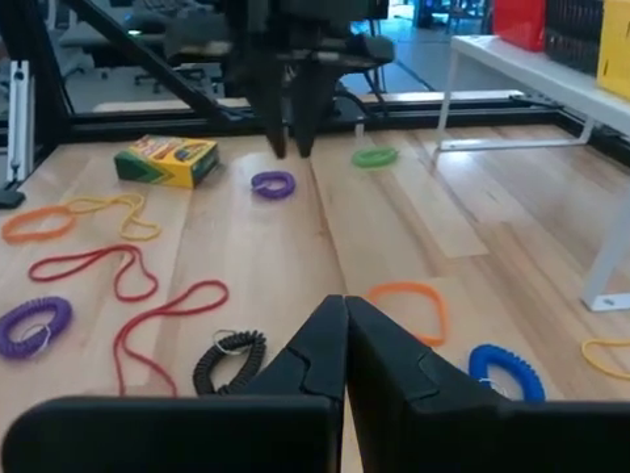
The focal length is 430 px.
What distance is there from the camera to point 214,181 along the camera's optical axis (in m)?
0.485

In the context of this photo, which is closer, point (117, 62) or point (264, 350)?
point (264, 350)

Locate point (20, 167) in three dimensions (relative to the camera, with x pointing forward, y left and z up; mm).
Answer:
(486, 343, 80)

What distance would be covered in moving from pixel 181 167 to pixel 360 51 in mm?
230

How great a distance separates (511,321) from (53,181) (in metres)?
0.492

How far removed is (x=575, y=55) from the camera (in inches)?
14.30

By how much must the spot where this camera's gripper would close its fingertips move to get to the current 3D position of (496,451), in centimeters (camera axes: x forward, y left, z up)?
(-7.4, -0.6, 0.1)

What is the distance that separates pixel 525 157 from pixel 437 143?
11.3 centimetres

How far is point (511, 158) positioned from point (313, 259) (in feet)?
1.104

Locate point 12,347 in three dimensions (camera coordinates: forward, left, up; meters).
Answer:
(0.273, 0.199, -0.073)

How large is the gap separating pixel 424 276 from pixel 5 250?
1.202 feet

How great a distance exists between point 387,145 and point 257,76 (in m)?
0.305

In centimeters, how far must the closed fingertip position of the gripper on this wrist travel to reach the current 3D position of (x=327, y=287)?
22.8

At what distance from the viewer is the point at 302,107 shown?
1.135 feet

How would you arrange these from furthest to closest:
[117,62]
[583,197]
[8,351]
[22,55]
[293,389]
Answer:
1. [117,62]
2. [22,55]
3. [583,197]
4. [8,351]
5. [293,389]

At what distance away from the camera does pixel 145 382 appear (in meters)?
0.259

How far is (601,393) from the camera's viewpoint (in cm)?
25.6

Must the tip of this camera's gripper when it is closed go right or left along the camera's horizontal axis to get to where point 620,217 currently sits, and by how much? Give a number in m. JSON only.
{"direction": "right", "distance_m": 0.192}

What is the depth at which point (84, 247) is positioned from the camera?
37.5 cm

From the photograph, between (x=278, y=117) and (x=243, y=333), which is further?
(x=278, y=117)

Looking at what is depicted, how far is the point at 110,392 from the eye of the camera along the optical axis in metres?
0.253

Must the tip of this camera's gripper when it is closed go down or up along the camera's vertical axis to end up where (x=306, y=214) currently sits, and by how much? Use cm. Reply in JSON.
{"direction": "up", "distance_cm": 4.1}

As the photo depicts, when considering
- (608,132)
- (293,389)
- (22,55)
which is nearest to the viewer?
(293,389)

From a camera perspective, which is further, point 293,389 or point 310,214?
point 310,214

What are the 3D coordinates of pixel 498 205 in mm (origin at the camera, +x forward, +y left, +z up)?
(445, -191, 32)

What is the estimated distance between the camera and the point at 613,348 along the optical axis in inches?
11.24

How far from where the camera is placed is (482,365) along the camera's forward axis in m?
0.266
